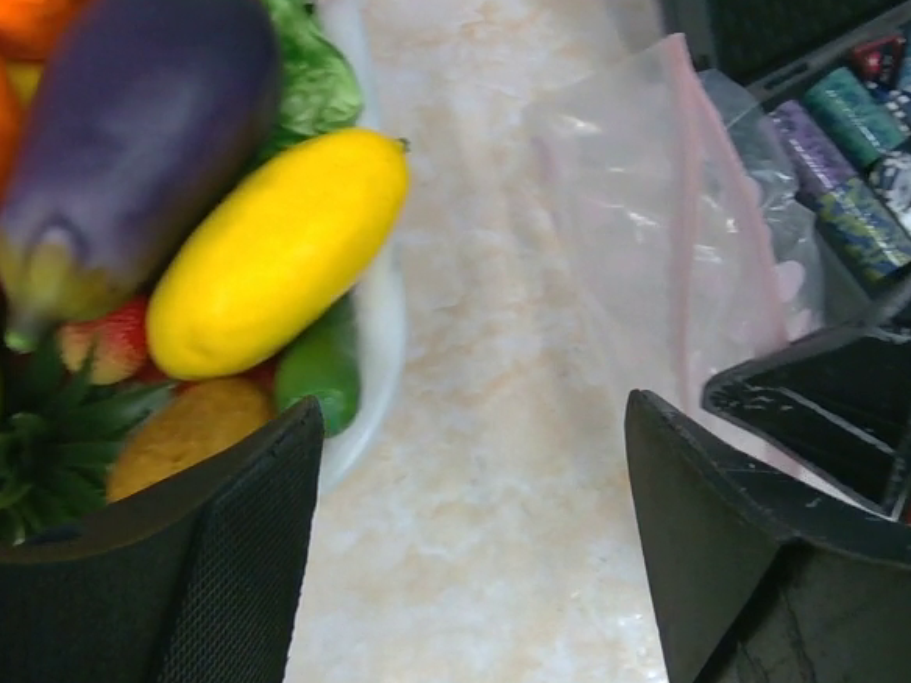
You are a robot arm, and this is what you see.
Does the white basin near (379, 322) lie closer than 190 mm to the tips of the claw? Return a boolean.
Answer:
True
